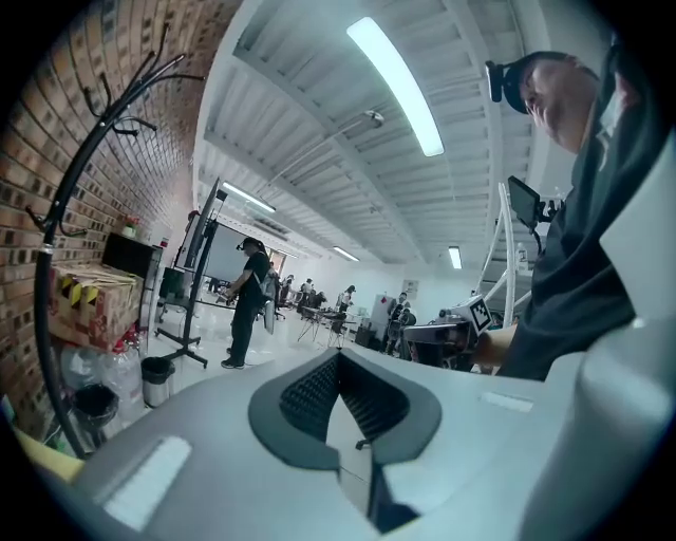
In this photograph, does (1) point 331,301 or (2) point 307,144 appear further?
(1) point 331,301

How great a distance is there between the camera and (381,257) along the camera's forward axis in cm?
460.0

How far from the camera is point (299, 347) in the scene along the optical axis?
280.5cm

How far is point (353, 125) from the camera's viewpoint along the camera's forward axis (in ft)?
3.952

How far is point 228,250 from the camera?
2.404 metres

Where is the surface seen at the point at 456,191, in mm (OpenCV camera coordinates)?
(1732, -1127, 1840)

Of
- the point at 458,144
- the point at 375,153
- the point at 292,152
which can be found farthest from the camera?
the point at 292,152

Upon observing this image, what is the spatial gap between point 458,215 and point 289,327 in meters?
4.400

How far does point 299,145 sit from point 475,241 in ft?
12.396

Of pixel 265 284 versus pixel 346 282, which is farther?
pixel 346 282

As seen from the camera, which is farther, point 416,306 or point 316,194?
point 416,306

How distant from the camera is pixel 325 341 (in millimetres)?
3497

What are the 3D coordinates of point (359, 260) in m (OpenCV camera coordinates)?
(0.717, -0.292, 4.881)

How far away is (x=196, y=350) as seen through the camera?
1.437 metres

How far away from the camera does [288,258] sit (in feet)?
16.478

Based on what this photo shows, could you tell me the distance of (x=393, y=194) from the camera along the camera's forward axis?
243.1 centimetres

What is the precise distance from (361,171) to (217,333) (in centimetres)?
326.2

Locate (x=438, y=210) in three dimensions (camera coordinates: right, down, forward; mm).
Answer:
(1767, -1022, 2386)

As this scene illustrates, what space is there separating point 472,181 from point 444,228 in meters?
1.358

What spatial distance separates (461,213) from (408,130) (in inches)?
67.65

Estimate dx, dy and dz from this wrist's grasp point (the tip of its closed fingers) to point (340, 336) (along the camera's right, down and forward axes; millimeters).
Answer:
(111, 1848, 4229)

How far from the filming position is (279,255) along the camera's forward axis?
478.5 cm

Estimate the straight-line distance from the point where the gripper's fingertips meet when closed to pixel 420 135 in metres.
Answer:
1.582

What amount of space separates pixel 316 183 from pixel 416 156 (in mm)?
1726

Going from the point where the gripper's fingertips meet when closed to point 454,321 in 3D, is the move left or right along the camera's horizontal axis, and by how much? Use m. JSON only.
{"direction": "right", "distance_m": 0.215}

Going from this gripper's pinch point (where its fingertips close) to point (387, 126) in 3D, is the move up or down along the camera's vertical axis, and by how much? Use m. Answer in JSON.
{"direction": "up", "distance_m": 1.607}

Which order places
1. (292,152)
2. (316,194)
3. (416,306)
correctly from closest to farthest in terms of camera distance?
(292,152)
(316,194)
(416,306)
